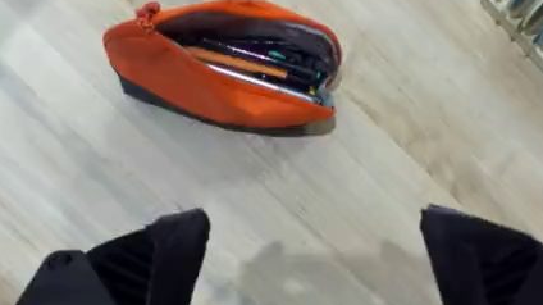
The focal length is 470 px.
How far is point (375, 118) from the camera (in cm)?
51.5
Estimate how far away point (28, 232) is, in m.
0.476
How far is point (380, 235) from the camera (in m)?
0.504
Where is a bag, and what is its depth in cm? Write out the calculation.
Pixel: (217, 72)
Opposite edges: (105, 49), (339, 76)
Size in pixels = √((339 − 105)² + (76 − 49)²) = 236 px
Actual size ≈ 22.6 cm
Distance = focal length × actual size / size in pixels = 470 × 22.6 / 236 = 45.0 cm
